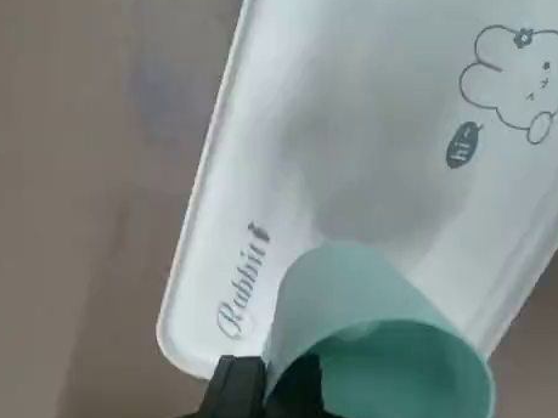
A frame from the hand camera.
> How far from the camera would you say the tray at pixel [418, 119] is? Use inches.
Roughly 10.5 inches.
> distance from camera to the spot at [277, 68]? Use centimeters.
Somewhere near 25.8 centimeters.
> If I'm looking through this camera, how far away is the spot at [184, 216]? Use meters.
0.293 meters or so.
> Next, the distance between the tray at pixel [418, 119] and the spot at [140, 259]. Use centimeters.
Close to 19.1 centimeters.
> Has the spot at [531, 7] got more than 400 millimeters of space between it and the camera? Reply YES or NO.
NO
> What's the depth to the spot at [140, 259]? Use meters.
Around 0.304 meters.
